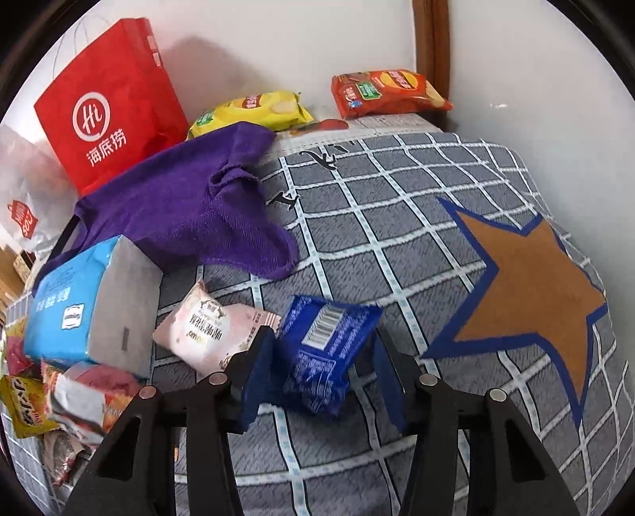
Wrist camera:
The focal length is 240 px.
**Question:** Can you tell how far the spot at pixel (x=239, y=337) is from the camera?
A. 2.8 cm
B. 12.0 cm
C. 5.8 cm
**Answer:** B

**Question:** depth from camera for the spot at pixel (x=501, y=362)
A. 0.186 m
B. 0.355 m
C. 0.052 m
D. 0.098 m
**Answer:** D

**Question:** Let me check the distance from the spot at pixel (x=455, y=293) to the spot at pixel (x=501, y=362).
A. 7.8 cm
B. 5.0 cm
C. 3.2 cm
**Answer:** B

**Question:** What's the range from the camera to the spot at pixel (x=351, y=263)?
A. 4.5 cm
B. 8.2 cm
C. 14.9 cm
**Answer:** C

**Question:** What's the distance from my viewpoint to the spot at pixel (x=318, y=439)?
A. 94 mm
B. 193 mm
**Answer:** A

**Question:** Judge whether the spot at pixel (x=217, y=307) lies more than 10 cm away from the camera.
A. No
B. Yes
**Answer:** B

